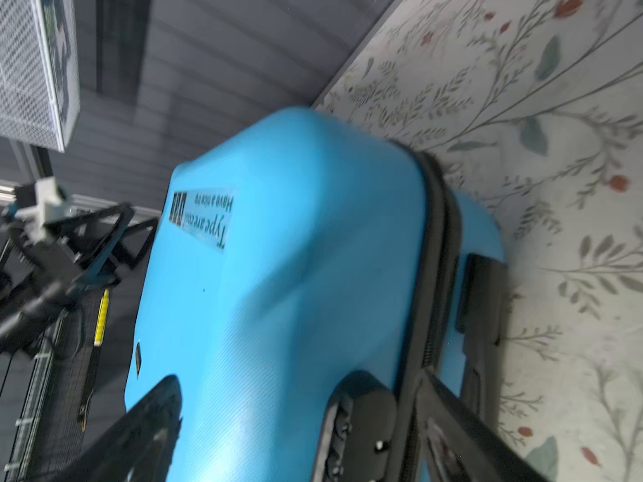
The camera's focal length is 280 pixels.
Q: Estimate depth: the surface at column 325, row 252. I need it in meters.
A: approx. 0.128m
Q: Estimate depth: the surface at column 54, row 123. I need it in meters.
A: approx. 0.345m
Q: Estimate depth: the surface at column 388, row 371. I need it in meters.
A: approx. 0.146m
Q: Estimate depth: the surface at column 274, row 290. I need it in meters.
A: approx. 0.126m
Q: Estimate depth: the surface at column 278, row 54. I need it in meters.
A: approx. 0.440m
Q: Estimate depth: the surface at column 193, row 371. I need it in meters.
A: approx. 0.144m
